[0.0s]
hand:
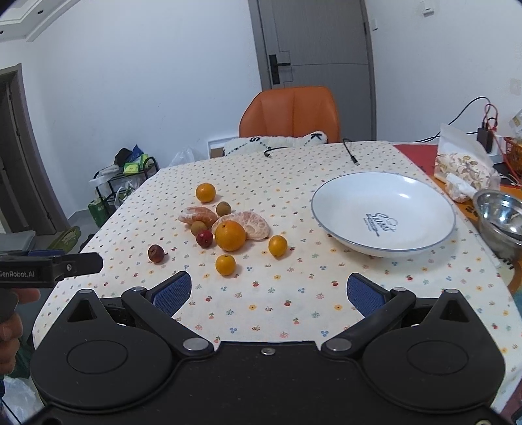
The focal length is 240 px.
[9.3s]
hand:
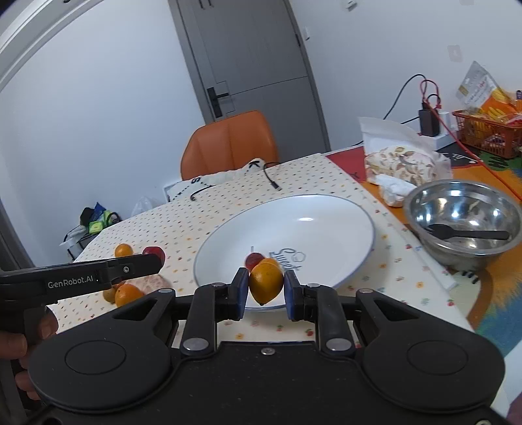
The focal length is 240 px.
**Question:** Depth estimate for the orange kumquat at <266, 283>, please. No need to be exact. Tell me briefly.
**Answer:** Maybe 0.12 m.

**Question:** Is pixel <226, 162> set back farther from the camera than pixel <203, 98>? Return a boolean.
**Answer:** false

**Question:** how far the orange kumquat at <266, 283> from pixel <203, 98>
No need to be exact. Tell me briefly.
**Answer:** Around 1.78 m, point to point.

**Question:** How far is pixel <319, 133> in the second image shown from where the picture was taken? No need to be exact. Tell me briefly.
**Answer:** About 1.83 m from the camera.

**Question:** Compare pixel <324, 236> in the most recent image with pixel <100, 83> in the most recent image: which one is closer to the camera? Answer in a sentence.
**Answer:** That's pixel <324, 236> in the most recent image.

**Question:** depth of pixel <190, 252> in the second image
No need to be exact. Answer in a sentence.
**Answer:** It's about 0.37 m away.

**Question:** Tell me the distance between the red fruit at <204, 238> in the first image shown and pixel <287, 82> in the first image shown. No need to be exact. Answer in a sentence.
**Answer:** I get 1.65 m.

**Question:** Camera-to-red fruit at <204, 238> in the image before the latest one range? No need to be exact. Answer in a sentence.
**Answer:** It's 0.33 m away.

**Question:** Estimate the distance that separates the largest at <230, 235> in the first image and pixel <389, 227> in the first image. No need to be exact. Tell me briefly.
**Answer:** About 0.22 m.

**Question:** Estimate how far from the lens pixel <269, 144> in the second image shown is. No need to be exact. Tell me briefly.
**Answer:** About 0.91 m from the camera.

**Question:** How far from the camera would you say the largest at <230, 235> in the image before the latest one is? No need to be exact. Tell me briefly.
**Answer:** 0.31 m, roughly.

